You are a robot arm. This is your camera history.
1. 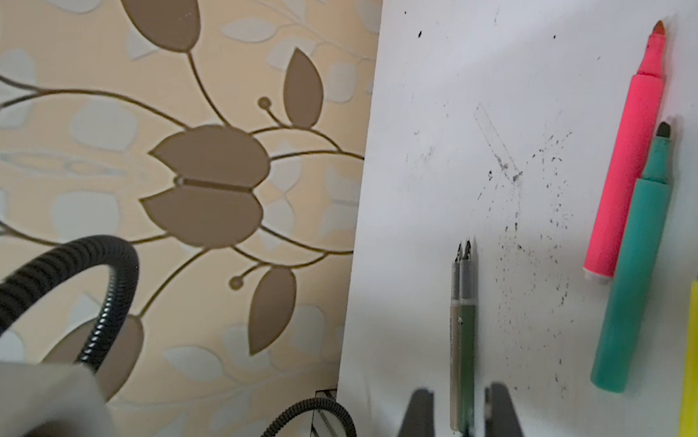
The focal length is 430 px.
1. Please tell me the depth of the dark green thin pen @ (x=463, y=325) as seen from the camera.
306 millimeters
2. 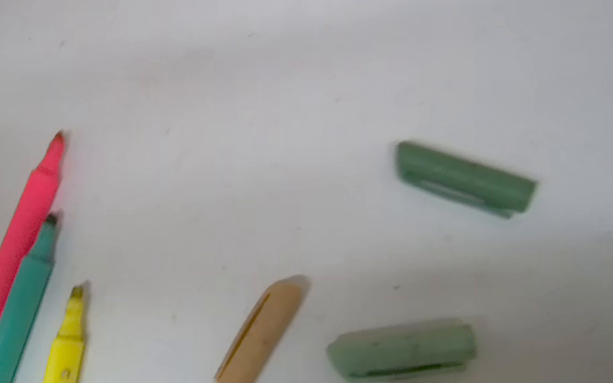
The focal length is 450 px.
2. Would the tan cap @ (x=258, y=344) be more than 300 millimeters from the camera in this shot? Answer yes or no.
no
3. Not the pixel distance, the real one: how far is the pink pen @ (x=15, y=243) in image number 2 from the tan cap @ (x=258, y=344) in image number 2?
148 millimeters
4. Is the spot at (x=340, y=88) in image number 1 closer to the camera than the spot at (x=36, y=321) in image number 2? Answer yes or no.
no
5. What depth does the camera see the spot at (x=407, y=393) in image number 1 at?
399 millimeters
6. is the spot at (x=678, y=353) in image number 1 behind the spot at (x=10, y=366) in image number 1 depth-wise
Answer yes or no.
yes
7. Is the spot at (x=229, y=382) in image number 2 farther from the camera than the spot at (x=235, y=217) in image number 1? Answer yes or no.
no
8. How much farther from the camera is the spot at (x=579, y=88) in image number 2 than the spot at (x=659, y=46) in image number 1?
57 millimeters
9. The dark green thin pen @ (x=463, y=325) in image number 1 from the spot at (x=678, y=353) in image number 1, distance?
158 millimeters
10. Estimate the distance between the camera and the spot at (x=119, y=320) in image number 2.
215 millimeters
